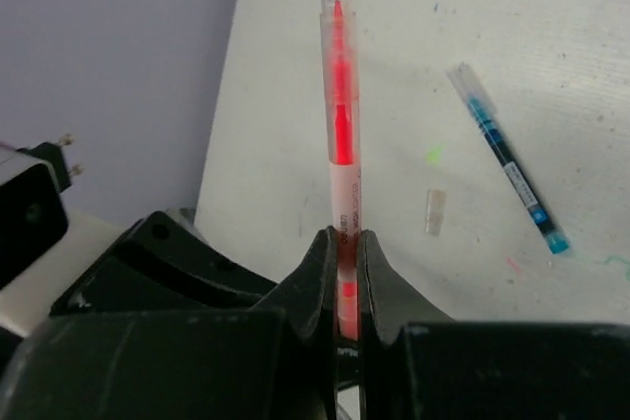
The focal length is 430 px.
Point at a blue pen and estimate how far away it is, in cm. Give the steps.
Position in the image: (508, 158)
Edge pixels: (456, 66), (565, 251)
Size in pixels = √((565 - 456)² + (251 - 66)²) = 215 px
True size ≈ 14.4 cm
Depth = focal length · true size / size in pixels = 430 · 14.4 / 215 = 28.8 cm
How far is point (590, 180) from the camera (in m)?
0.24
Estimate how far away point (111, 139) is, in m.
0.58
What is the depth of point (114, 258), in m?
0.18
